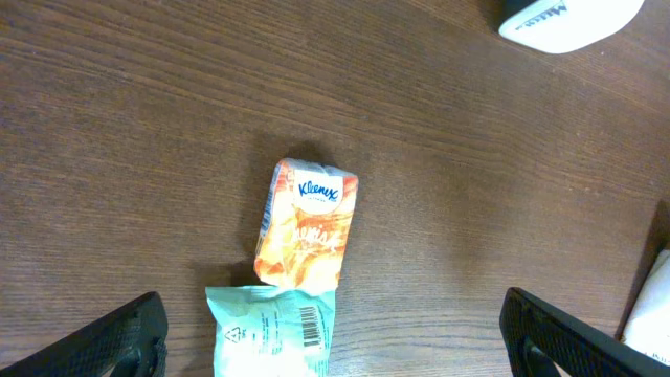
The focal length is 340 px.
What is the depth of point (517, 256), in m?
0.322
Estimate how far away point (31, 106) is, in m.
0.172
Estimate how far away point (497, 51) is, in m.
0.287
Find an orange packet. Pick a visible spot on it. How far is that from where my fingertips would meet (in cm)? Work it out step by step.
Where the fingertips would meet: pixel (332, 309), depth: about 9.5 cm
Orange packet: pixel (310, 204), depth: about 20.8 cm
Forward = object depth - fingertip depth = 20.8 - 9.5 = 11.3 cm
Right of the fingertips: about -1.5 cm
Down from the fingertips: about -2.4 cm
Distance = sqrt(forward^2 + right^2 + down^2) = sqrt(11.3^2 + (-1.5)^2 + (-2.4)^2) = 11.6 cm
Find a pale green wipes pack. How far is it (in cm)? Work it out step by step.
Location: (275, 320)
Edges: (217, 331), (331, 331)
Span in the image = 331 - 217 = 114 px
Actual span: about 7.0 cm
Distance from the camera = focal length * actual span / span in the image = 340 * 7.0 / 114 = 20.9 cm
